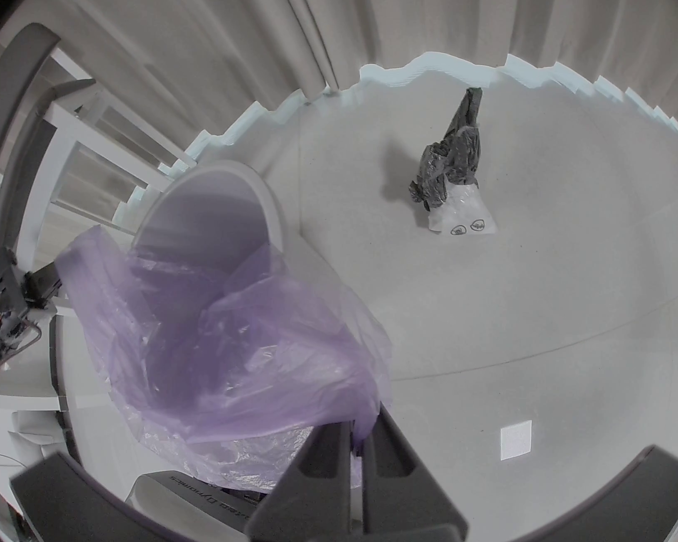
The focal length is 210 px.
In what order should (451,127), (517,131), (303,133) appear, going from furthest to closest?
(303,133)
(517,131)
(451,127)

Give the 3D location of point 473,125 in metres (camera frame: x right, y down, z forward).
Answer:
(0.144, -0.163, 0.185)

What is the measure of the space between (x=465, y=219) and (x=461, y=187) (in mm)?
51

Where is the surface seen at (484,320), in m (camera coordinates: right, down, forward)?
(0.219, 0.072, 0.278)

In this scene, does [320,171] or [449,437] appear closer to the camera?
[449,437]

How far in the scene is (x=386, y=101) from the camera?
1.456ft

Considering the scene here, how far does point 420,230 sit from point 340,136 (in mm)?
293

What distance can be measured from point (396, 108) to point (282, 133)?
29.6 cm

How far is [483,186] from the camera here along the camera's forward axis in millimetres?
326

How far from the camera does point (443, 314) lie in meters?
0.300

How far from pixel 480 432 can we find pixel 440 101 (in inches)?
26.56

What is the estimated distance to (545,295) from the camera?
253 millimetres

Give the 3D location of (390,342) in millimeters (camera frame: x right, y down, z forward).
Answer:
(79, 109, 314)

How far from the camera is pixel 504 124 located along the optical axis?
0.341m

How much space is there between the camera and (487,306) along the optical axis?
28.1 cm

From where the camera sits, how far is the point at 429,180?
0.262 metres

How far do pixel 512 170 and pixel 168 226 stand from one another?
551mm

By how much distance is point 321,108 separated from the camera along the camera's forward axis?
1.639 feet

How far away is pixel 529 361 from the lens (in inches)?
9.40

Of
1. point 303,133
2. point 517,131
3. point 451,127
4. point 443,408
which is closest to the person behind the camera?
point 451,127

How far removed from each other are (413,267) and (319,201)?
22.2 centimetres

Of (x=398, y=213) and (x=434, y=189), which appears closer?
(x=434, y=189)

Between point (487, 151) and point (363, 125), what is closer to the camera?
point (487, 151)
